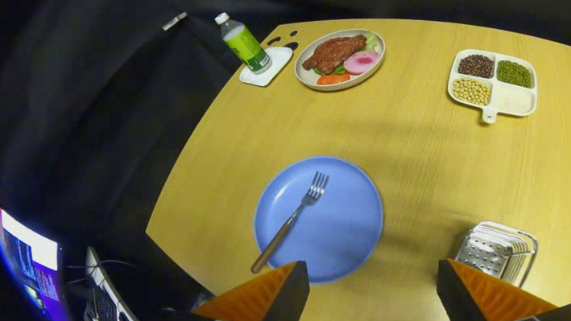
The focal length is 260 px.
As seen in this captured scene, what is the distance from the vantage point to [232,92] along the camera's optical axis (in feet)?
2.26

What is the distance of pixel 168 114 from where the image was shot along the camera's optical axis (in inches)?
39.40

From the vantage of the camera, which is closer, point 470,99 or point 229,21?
point 470,99

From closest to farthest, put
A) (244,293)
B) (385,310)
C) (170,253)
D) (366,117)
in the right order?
(244,293) → (385,310) → (366,117) → (170,253)

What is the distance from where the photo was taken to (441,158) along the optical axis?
332 millimetres

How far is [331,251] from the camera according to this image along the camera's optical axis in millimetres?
350

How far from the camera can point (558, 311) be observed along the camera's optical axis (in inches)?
1.48

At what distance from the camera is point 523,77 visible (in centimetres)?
29.8

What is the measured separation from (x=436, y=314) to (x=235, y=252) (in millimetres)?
341

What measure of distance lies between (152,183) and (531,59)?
129.5cm

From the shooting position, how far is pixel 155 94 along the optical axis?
0.93m

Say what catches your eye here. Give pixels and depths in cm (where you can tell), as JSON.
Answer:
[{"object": "blue plate", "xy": [344, 228], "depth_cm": 35.6}, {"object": "divided tray", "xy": [493, 83], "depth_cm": 32.0}, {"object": "fork", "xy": [291, 220], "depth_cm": 39.5}, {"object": "wire cutlery holder", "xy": [497, 252]}, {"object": "round wooden table", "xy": [432, 188], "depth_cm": 32.0}, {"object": "bottle", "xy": [243, 43], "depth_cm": 57.9}]

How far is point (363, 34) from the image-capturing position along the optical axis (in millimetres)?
530

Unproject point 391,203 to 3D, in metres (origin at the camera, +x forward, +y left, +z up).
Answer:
(0.343, -0.145, -0.071)

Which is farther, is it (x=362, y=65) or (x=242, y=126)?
(x=242, y=126)

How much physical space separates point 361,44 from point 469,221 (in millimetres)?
461

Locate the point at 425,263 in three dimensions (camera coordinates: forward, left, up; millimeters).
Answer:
(279, -170, -155)

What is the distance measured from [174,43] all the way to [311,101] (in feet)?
2.50
